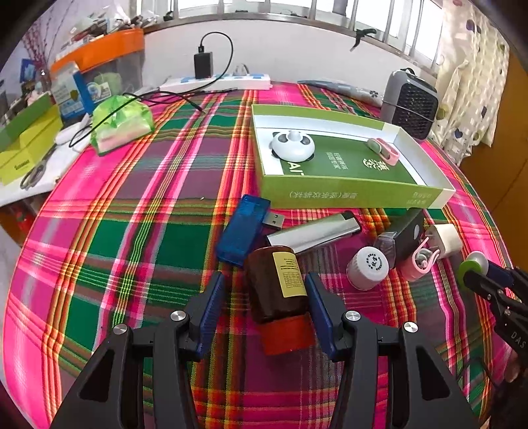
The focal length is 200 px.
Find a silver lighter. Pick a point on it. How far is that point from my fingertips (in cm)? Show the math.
Where the fingertips would meet: pixel (262, 277), depth ≈ 13.1 cm
Silver lighter: pixel (313, 232), depth ≈ 14.2 cm
Ahead = object depth − fingertip depth = 14.2 − 13.1 = 1.1 cm
Right of the fingertips ≈ 3.6 cm
Down from the fingertips ≈ -2.9 cm
Distance = √(ahead² + right² + down²) = √(1.1² + 3.6² + (-2.9)²) = 4.8 cm
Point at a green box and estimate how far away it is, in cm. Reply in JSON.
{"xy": [346, 195], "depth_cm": 15.5}
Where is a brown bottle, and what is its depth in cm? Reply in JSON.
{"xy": [275, 285], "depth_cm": 9.7}
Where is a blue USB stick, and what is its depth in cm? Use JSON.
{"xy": [242, 231], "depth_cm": 13.2}
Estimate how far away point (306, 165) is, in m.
0.20
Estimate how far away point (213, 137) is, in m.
0.23
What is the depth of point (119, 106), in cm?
21.9
